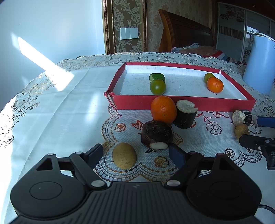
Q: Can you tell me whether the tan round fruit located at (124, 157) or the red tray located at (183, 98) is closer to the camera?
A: the tan round fruit
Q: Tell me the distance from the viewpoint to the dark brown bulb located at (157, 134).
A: ~16 centimeters
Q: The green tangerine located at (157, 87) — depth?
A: ~25 centimeters
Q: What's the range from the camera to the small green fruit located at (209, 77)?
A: ~29 centimeters
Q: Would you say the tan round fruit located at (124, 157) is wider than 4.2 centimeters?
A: no
